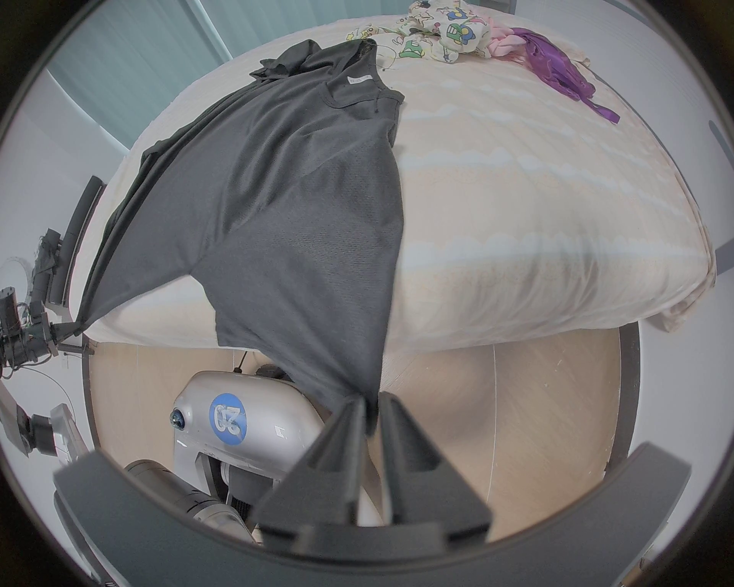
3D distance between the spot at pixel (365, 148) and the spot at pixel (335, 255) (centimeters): 8.4
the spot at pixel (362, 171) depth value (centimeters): 12.3
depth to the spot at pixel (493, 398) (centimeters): 45.9
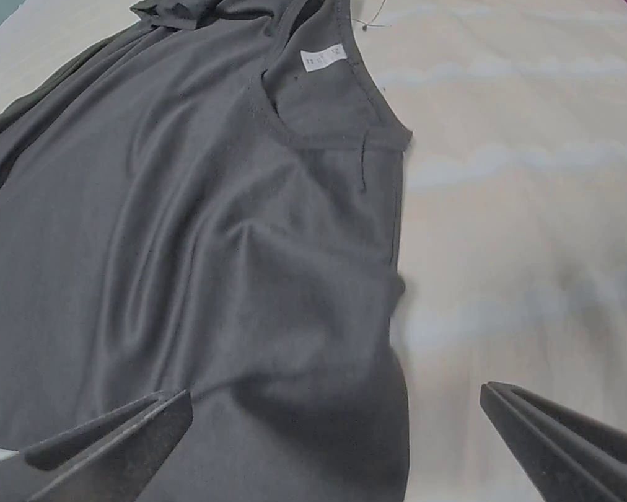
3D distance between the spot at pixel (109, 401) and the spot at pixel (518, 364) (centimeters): 19.3
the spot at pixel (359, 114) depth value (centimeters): 18.0
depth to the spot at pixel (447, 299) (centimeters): 13.4
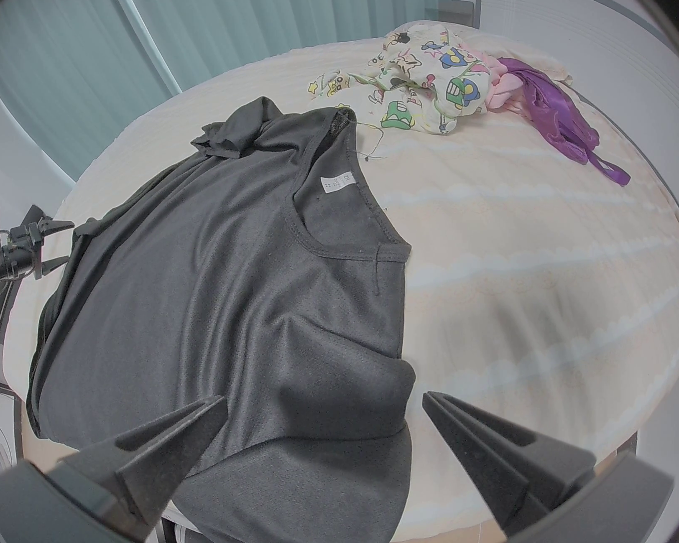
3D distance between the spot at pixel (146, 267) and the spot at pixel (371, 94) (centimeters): 36.4
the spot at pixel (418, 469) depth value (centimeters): 9.2
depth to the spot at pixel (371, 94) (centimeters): 26.1
